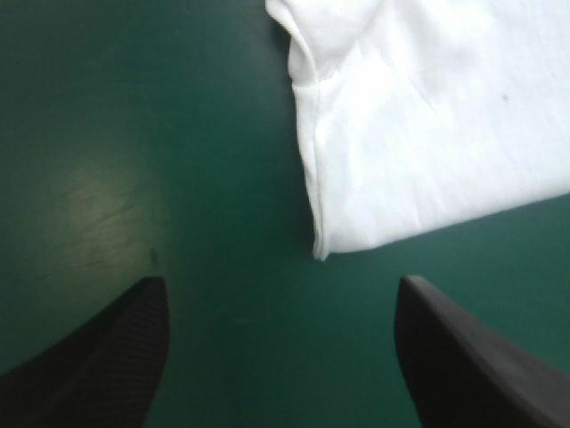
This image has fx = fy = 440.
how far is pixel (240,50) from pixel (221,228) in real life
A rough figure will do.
about 77 millimetres

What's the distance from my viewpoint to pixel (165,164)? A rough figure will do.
about 191 millimetres

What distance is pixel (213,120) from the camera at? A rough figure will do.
about 189 millimetres

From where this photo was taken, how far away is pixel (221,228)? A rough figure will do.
about 195 millimetres

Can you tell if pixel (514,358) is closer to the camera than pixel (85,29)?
yes

